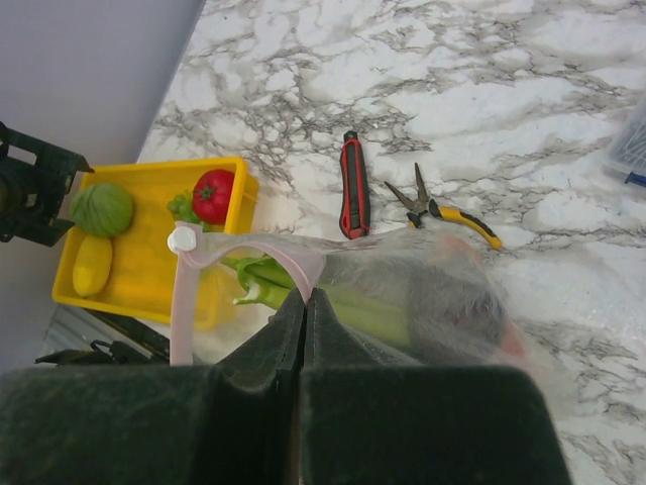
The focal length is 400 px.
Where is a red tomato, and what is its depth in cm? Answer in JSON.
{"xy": [212, 192], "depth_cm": 56.3}
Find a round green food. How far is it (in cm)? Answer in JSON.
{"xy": [102, 207], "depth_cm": 65.7}
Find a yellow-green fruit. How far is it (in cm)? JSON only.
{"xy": [91, 272], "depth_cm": 67.5}
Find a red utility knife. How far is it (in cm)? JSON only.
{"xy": [355, 209], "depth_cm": 51.3}
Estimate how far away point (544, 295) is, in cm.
41.3
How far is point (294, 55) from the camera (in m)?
0.65
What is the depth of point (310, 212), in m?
0.56
